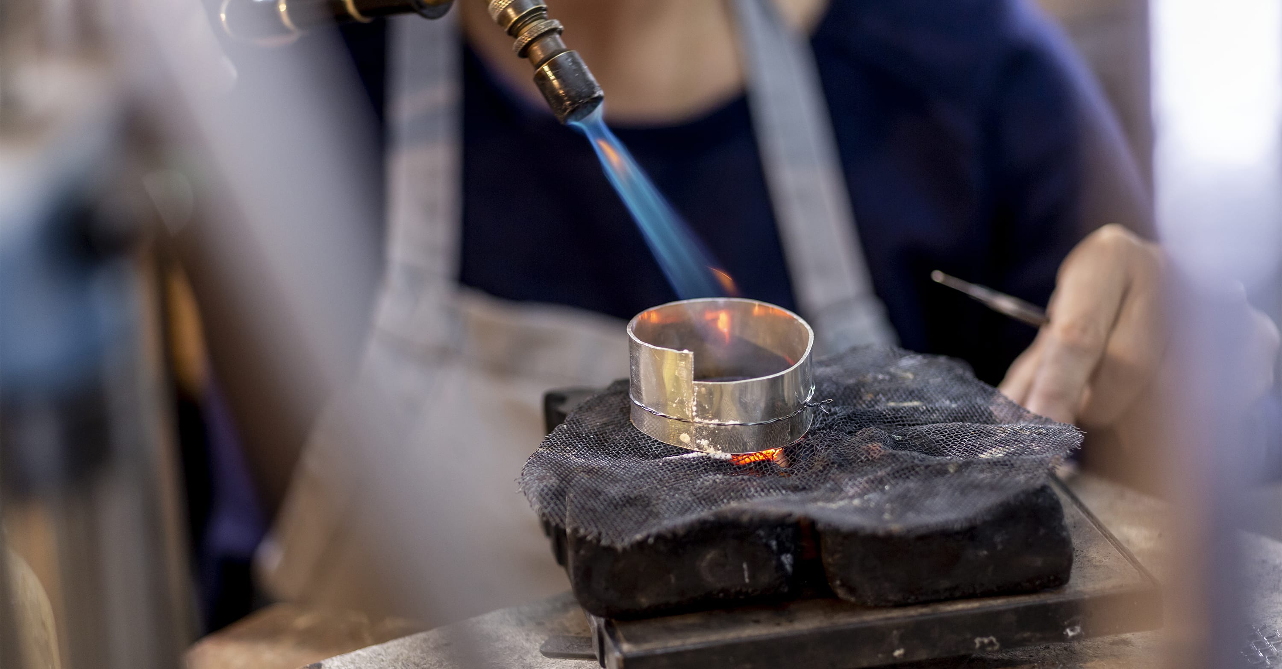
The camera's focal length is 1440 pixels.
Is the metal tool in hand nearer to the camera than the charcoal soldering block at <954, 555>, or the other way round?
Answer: charcoal soldering block
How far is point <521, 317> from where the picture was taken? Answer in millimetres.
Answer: 838
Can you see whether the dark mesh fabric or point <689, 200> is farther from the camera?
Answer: point <689, 200>
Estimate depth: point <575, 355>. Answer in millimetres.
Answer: 828
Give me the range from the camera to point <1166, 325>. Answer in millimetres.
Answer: 625
